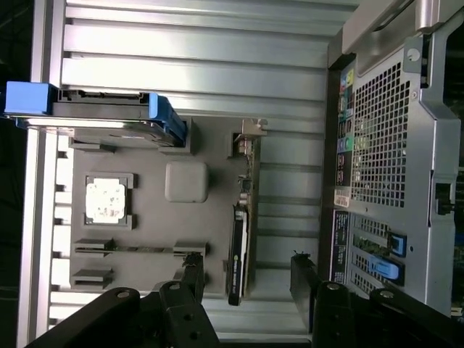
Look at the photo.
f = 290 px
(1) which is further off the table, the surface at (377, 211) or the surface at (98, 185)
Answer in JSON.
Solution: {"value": "surface at (377, 211)"}
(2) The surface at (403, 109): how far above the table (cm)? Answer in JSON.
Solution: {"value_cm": 13.6}
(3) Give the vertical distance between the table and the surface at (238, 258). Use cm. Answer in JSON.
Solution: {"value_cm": 8.0}
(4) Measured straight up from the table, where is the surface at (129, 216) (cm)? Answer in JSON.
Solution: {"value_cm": 1.9}
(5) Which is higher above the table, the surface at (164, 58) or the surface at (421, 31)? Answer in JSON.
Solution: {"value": "surface at (421, 31)"}
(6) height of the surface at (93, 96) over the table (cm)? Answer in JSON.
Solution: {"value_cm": 15.6}
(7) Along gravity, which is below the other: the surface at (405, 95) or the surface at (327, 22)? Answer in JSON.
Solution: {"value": "surface at (327, 22)"}
